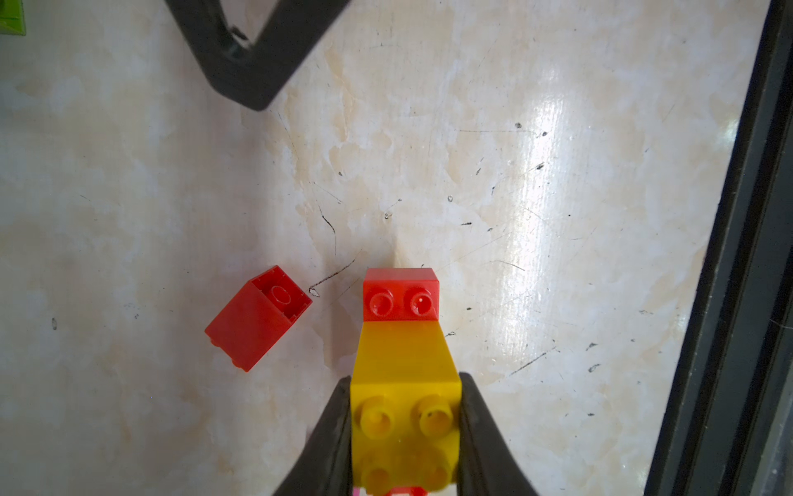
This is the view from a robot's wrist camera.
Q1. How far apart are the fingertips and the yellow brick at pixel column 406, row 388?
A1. Approximately 0.023 m.

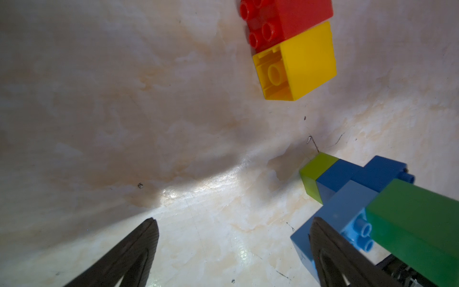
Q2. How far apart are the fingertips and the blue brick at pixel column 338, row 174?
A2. Approximately 0.098 m.

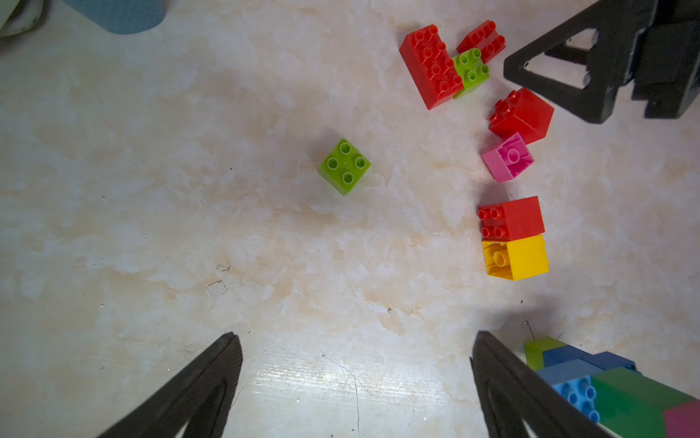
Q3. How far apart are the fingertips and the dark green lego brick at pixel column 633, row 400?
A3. Approximately 0.206 m.

